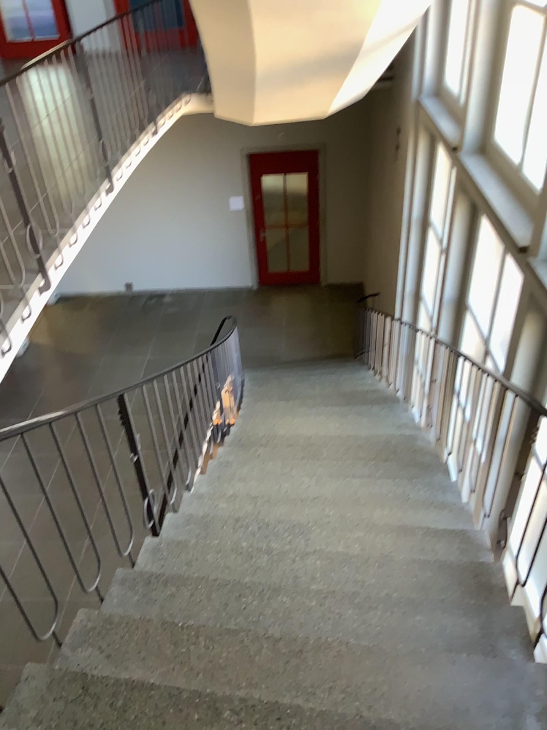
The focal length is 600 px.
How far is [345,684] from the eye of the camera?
1886 mm

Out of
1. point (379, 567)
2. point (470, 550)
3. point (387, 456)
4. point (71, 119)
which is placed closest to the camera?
point (379, 567)

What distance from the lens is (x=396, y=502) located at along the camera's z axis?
3.37m

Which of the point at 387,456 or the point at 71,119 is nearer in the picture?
the point at 71,119

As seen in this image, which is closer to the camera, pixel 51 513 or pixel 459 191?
pixel 51 513

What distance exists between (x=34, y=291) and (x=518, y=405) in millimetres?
2451

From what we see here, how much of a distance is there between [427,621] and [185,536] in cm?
125

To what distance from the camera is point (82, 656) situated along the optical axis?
200cm

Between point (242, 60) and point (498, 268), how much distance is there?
7.40ft

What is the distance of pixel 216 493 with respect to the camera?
3557 mm

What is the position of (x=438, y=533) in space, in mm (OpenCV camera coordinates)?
(820, 866, 2973)

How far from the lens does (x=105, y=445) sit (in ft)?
7.72

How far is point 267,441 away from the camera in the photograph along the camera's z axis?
14.5 ft

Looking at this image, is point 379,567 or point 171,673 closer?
point 171,673

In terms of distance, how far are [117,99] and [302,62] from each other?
4.51ft

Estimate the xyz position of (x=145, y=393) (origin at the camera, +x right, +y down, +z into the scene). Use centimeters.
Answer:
(-60, 17, 283)

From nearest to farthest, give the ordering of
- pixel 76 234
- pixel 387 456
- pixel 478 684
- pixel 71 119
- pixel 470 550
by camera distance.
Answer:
pixel 478 684 < pixel 470 550 < pixel 71 119 < pixel 76 234 < pixel 387 456

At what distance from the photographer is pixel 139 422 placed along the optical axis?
2.73 meters

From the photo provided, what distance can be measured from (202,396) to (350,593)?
1.91 metres

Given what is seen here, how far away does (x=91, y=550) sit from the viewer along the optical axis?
228 cm

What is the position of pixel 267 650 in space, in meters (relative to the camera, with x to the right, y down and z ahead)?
(-0.02, 0.99, 2.04)

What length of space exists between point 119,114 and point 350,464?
304 centimetres

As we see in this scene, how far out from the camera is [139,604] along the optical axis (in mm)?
2307
